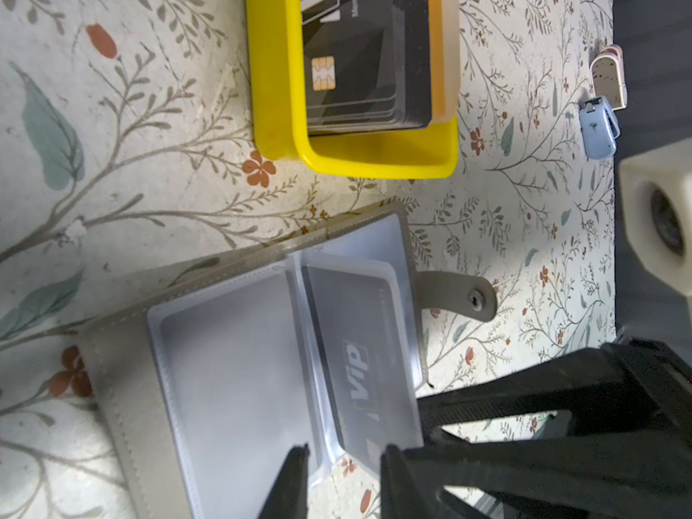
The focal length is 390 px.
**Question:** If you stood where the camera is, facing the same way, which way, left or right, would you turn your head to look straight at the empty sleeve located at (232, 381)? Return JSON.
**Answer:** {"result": "left"}

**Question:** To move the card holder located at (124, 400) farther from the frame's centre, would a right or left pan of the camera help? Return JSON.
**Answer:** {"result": "right"}

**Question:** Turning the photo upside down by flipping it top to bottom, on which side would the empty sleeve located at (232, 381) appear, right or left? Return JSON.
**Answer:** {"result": "left"}

